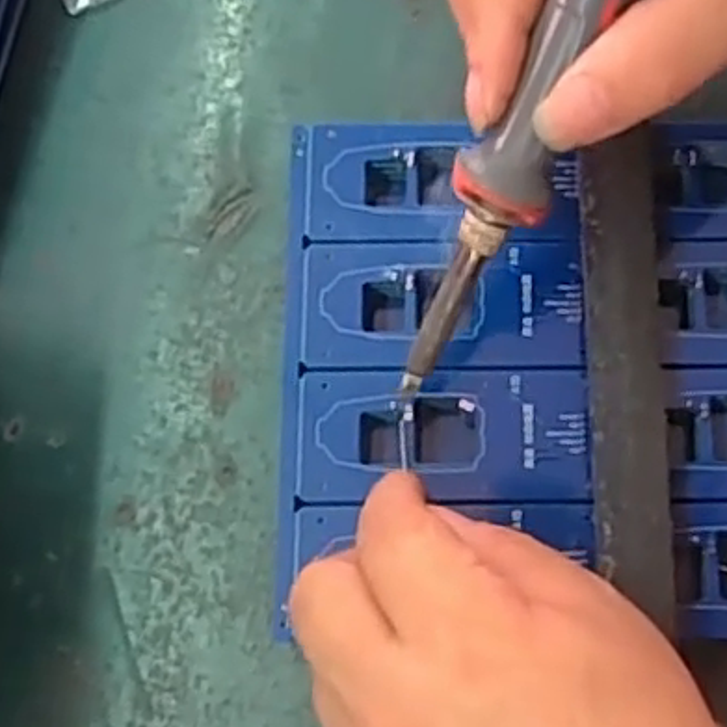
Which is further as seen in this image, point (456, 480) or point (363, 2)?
point (363, 2)

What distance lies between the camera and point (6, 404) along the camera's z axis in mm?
359

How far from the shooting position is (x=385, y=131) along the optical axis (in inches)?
13.56

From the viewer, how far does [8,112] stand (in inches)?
15.06

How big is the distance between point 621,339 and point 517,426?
0.137ft

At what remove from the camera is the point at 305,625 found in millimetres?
267

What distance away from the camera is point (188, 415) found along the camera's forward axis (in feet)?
1.148

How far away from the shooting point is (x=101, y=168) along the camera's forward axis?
1.227ft

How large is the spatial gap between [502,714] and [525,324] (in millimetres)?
134

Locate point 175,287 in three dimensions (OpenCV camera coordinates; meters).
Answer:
(-0.061, -0.025, 0.361)

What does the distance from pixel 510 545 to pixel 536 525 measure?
36 millimetres

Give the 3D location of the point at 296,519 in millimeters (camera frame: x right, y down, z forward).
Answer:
(-19, 47, 318)

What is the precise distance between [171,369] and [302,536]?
0.249 feet

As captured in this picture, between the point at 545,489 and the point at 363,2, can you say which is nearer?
the point at 545,489

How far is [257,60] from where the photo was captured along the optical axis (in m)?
0.378

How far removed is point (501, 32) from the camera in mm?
259

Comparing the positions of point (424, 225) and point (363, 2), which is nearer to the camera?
point (424, 225)

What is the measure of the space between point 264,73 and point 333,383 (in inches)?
4.75

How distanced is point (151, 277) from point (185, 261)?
0.012 meters

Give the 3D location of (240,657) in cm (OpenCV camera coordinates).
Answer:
(-3.7, 9.1, 33.0)

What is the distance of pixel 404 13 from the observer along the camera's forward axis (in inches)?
14.80
